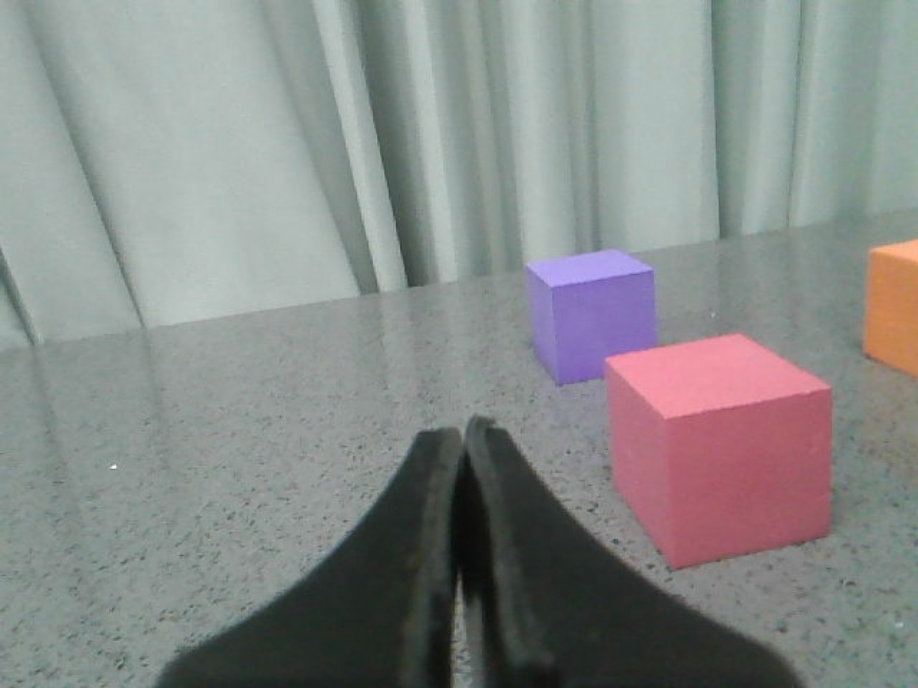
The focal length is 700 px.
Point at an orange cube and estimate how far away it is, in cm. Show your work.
Position in the image: (891, 323)
Opposite edges: (890, 245), (890, 364)
Apparent size = 364 - 245 = 119 px
Actual size ≈ 6.3 cm
Depth = focal length * actual size / apparent size = 700 * 6.3 / 119 = 37.1 cm
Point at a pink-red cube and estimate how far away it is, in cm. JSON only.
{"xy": [722, 426], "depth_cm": 23.5}
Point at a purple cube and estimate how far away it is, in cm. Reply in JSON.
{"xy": [591, 300], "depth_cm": 39.4}
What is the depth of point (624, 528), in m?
0.273
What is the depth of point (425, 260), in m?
0.680
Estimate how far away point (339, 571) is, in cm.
7.1
